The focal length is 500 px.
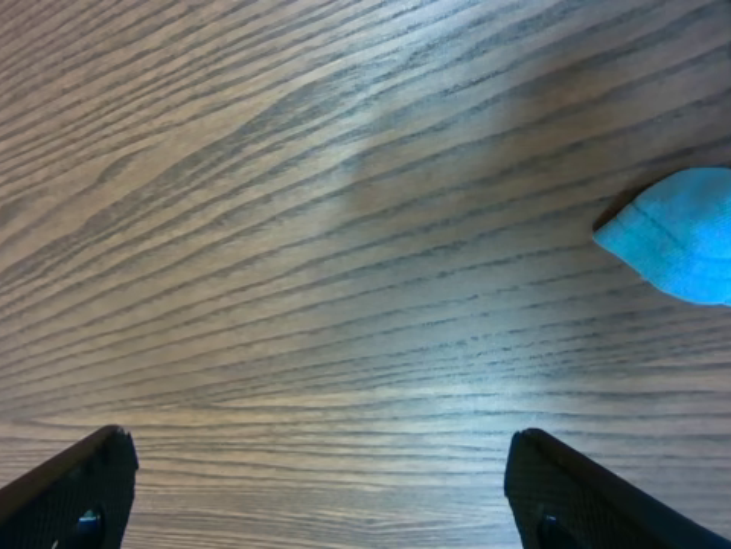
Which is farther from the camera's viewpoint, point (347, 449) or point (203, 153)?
point (347, 449)

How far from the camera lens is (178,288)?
210 mm

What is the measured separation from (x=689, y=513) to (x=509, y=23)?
0.599 ft

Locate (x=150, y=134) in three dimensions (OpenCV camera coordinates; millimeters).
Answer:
(-83, -54, 184)

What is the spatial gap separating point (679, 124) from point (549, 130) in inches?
1.30

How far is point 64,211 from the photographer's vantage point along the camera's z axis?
0.686 feet

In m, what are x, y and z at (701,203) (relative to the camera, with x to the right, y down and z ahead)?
(0.086, -0.018, 0.134)

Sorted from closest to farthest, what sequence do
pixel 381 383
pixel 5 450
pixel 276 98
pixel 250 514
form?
pixel 276 98, pixel 381 383, pixel 250 514, pixel 5 450

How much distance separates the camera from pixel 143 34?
16.8 centimetres

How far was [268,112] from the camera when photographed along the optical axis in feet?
0.553

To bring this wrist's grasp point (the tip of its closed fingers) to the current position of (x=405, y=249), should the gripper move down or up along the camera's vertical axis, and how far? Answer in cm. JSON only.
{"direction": "up", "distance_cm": 4.3}

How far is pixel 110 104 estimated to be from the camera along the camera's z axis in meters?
0.182

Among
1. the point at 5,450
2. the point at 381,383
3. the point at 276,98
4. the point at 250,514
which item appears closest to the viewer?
the point at 276,98

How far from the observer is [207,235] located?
0.195 metres

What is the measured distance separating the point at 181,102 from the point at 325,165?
0.059 metres

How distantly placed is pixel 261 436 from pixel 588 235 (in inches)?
6.54

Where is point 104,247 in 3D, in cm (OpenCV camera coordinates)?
(-11.7, -1.2, 21.2)

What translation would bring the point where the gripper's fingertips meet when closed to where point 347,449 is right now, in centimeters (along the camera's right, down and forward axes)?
(0.1, 4.4, 12.7)

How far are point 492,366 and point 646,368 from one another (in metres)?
0.049

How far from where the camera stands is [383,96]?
158 millimetres

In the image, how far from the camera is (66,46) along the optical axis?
17.7cm

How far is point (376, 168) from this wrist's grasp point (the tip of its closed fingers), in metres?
0.102

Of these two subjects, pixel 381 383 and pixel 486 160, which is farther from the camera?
pixel 381 383

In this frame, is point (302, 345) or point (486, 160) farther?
point (302, 345)

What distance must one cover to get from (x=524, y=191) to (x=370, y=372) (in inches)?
3.61

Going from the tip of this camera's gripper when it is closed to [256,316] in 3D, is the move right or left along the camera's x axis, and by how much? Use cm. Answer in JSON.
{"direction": "left", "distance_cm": 3.7}

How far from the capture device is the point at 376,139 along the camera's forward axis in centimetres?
16.4
